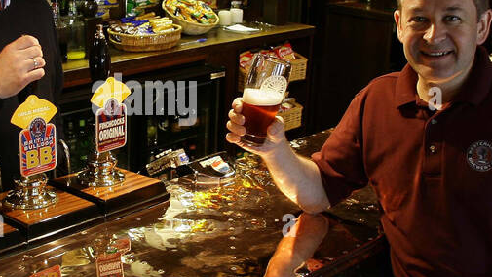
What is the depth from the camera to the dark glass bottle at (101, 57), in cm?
227.1
